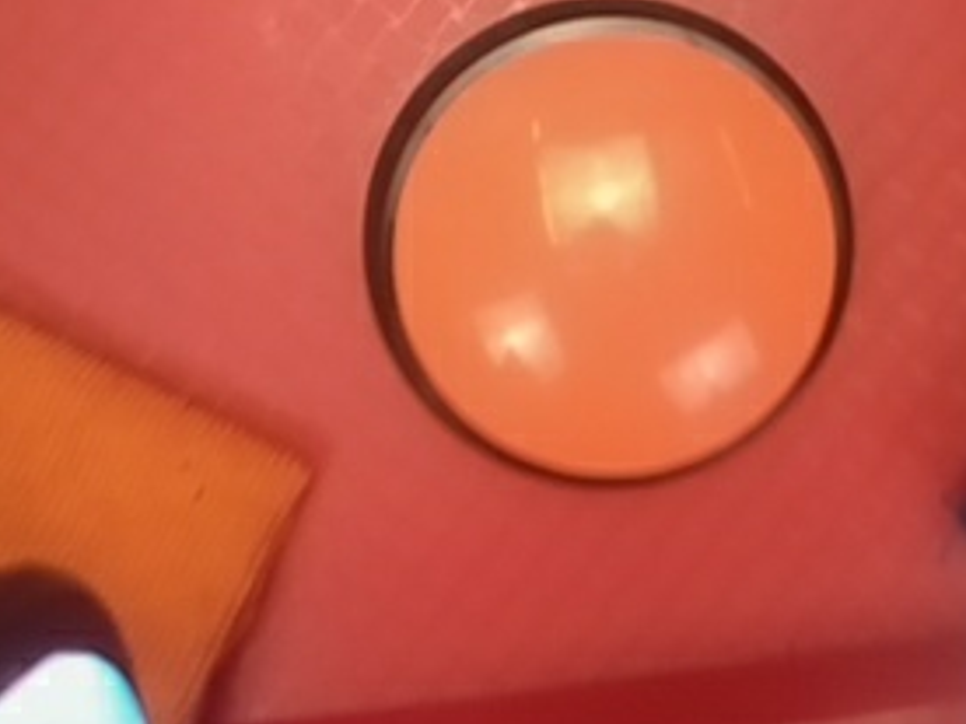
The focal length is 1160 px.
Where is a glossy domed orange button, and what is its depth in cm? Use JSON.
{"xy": [610, 194], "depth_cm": 18.4}
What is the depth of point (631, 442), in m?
0.185
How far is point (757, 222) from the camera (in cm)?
18.5
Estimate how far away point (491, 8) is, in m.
0.216
